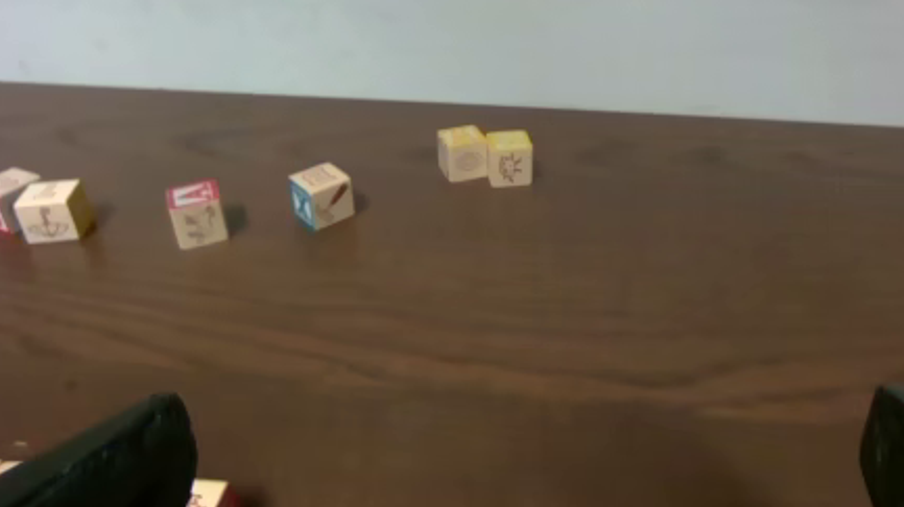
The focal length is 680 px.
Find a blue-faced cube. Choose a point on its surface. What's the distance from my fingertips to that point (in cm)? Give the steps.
Where the fingertips would meet: pixel (512, 448), depth ≈ 9.5 cm
Blue-faced cube: pixel (322, 184), depth ≈ 42.4 cm
Forward = object depth - fingertip depth = 42.4 - 9.5 = 32.9 cm
Right of the fingertips ≈ -12.0 cm
Down from the fingertips ≈ -4.4 cm
Straight-line distance = √(forward² + right² + down²) = √(32.9² + (-12.0)² + (-4.4)²) = 35.3 cm
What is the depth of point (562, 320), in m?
0.365
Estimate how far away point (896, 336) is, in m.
0.356
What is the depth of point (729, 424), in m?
0.306
